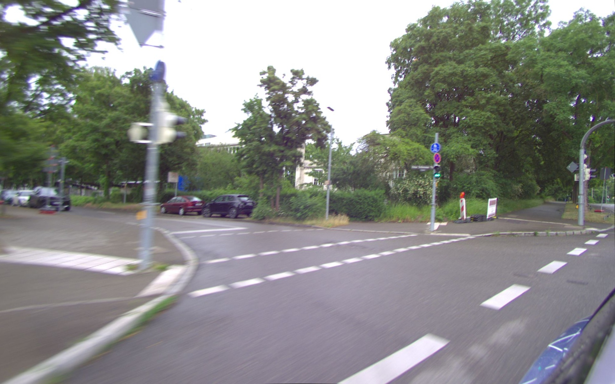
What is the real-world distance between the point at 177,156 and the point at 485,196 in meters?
23.3

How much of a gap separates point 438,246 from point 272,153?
1314 centimetres

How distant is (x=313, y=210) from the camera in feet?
54.8

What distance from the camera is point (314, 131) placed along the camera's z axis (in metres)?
16.1

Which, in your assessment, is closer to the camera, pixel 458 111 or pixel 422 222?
pixel 422 222

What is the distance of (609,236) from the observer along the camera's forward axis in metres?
11.9

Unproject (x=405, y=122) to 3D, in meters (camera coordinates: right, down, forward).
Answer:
(7.10, -4.45, 22.24)

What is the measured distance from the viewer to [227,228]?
42.0 feet

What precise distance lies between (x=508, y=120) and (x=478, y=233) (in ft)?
45.9

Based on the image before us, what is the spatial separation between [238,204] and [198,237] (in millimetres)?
10486

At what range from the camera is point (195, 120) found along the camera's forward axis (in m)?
55.9

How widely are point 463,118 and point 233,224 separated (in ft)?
53.9

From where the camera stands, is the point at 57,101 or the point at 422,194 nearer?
the point at 422,194

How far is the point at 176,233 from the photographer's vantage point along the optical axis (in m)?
10.9

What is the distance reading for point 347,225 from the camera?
15673mm

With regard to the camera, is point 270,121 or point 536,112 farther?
point 536,112

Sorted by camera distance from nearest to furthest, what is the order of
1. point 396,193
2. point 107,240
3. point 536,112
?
point 107,240 → point 396,193 → point 536,112

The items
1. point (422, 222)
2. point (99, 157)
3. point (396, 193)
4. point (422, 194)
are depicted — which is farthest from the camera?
point (99, 157)

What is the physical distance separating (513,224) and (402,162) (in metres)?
6.08

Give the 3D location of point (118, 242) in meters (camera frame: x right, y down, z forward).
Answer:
(-4.57, 1.28, 7.85)

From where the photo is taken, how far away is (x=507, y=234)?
12373mm

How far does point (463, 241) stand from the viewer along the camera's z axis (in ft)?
34.5

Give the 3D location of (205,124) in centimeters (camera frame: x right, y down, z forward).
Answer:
(-1959, -1240, 6345)
